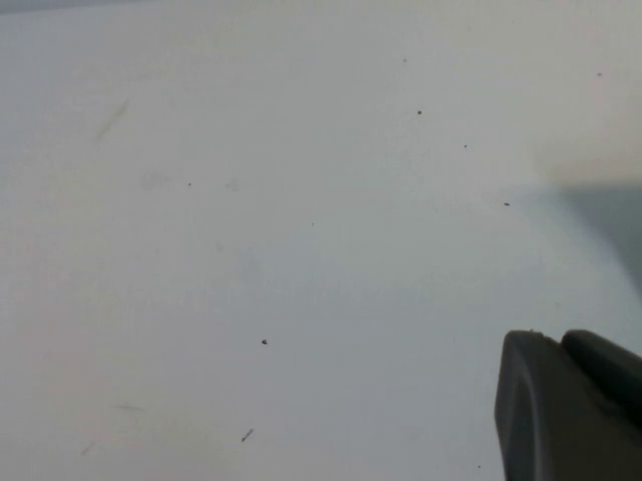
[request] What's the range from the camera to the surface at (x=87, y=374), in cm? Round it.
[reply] 29
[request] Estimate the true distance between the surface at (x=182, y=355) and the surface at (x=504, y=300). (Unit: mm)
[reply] 157
